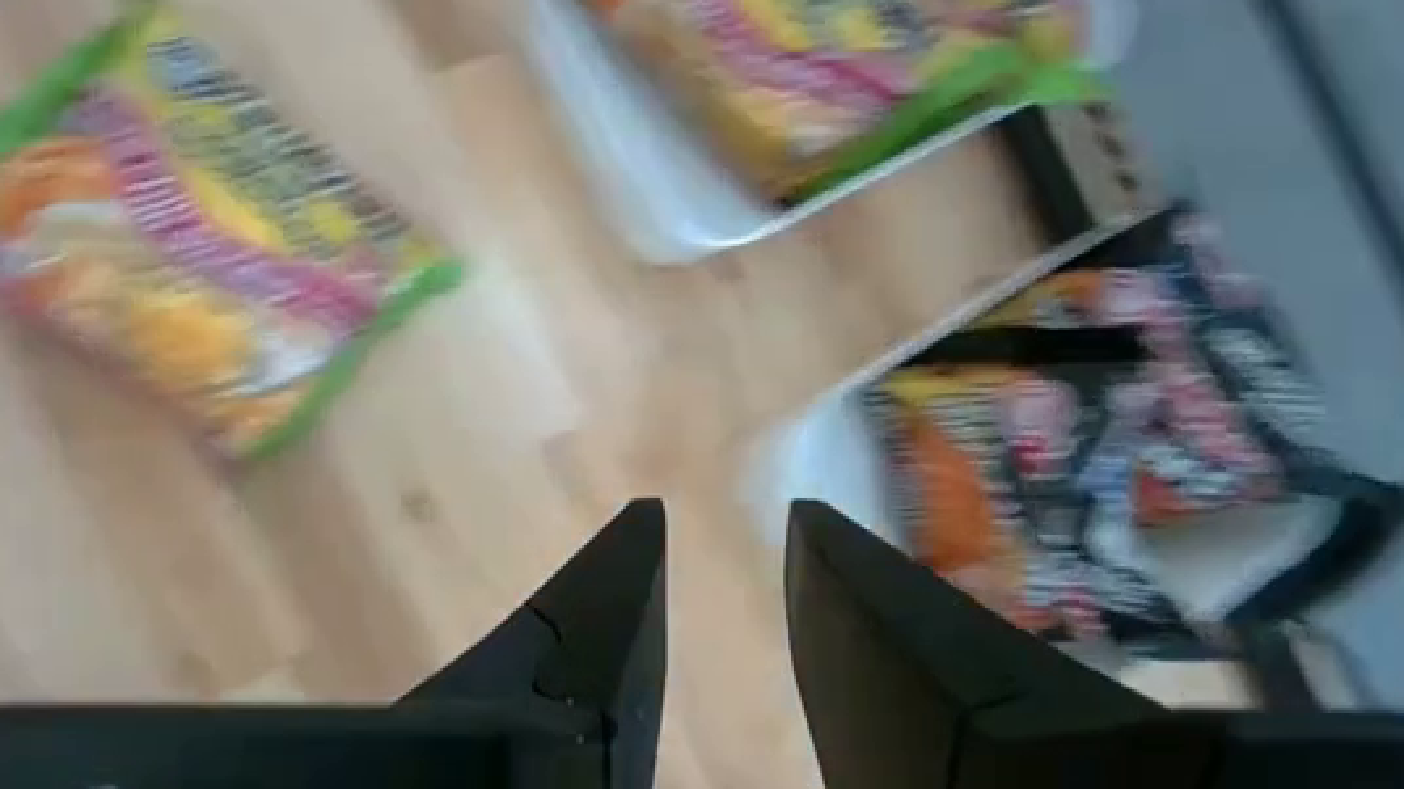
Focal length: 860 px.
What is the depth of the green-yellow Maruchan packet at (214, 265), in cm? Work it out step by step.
Physical span ≈ 13.8 cm
Edge pixels: (22, 96), (346, 382)
Apparent span = √((346 − 22)² + (382 − 96)²) = 432 px
Depth = focal length × physical span / apparent span = 860 × 13.8 / 432 = 27.5 cm
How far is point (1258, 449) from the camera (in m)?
0.305
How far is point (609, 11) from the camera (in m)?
0.309
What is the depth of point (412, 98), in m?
0.332
